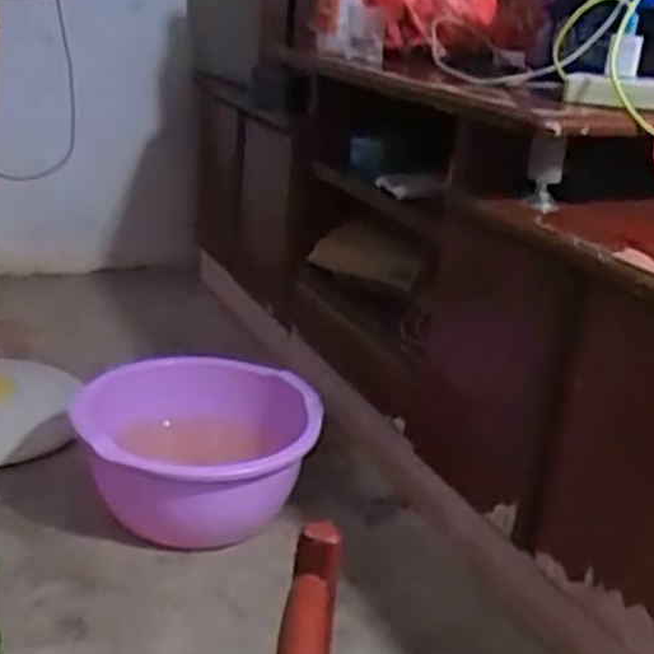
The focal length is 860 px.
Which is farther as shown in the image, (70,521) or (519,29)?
(519,29)

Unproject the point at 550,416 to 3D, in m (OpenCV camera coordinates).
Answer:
(0.289, 0.116, 1.125)

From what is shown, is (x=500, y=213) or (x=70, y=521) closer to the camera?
(x=500, y=213)

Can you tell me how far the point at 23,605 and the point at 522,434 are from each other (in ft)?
2.367

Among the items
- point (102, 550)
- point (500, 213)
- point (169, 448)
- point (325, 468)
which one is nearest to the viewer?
point (500, 213)

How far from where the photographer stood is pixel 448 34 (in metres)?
1.495

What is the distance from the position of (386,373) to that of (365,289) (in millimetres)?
158

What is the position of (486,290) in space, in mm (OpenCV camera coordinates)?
(230, -53, 1247)

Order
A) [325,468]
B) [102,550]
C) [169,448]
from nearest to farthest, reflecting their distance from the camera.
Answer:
[102,550]
[169,448]
[325,468]

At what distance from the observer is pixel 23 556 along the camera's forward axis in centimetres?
120.9

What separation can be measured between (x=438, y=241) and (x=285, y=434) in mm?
404

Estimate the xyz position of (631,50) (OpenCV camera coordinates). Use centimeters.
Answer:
(39.1, -35.5, 111.2)

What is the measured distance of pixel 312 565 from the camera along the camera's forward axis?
0.665m

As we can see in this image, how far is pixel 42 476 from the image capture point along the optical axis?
4.546 feet

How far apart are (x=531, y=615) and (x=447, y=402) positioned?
0.382 meters

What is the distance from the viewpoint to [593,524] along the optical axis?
103.7cm

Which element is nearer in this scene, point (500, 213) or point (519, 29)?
point (500, 213)

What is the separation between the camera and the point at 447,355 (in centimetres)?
139.4

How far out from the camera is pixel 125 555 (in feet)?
4.074

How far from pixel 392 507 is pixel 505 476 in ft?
0.700

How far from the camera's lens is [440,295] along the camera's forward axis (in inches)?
53.43

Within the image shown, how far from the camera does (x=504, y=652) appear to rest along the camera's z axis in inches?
43.73

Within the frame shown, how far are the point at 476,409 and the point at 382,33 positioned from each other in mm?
652
